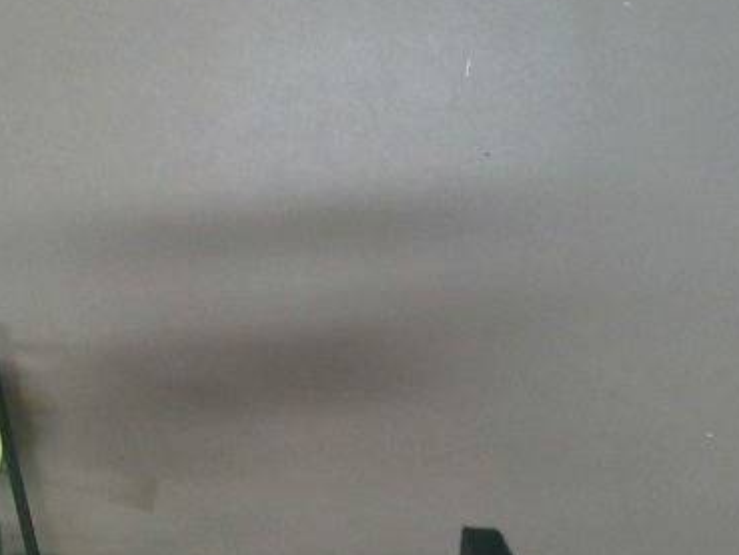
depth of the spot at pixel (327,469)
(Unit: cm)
48.2
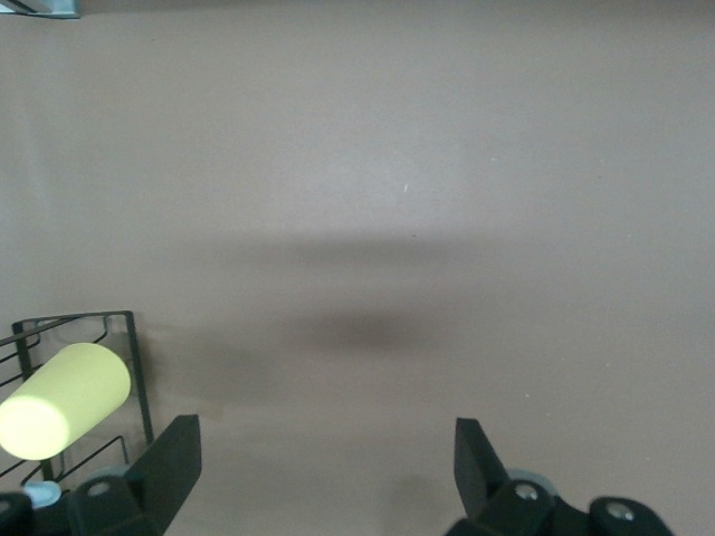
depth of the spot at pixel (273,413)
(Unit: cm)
48.5
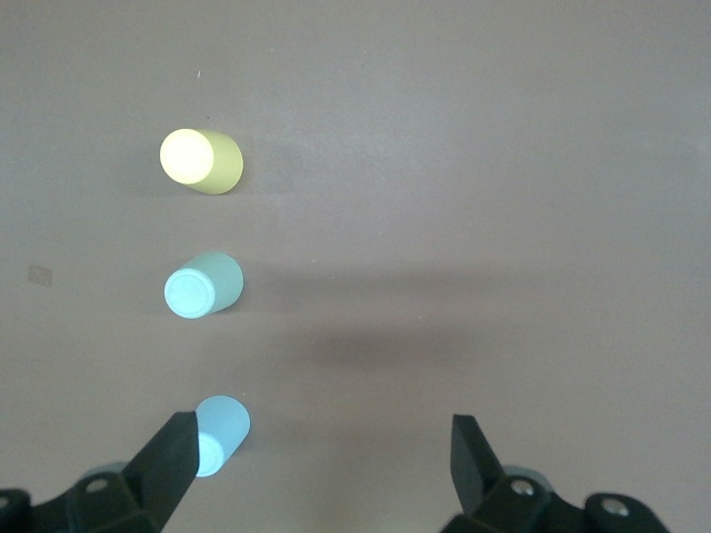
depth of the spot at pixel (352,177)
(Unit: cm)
52.9
